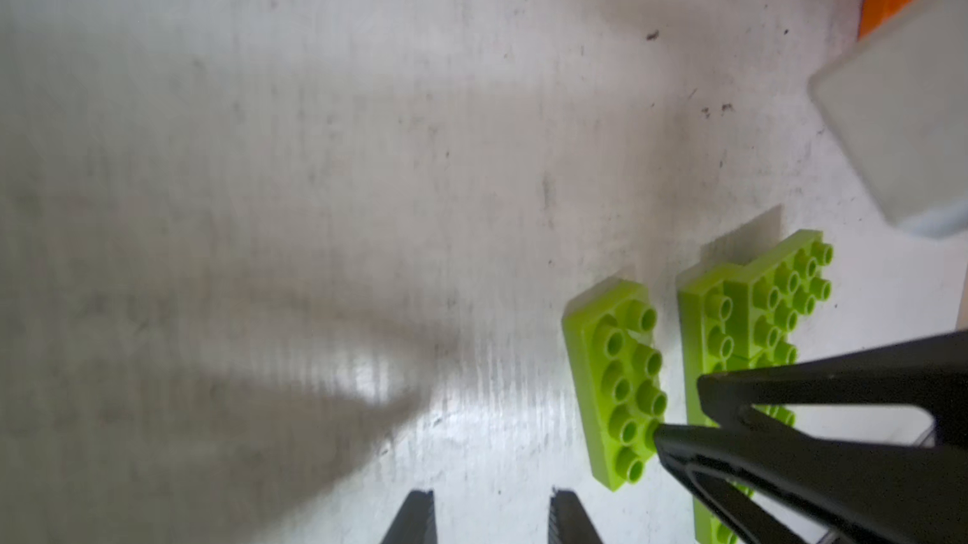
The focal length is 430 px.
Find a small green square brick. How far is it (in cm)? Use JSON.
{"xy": [607, 329], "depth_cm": 13.2}
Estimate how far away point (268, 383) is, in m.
0.09
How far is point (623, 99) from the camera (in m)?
0.14
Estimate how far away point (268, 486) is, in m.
0.09
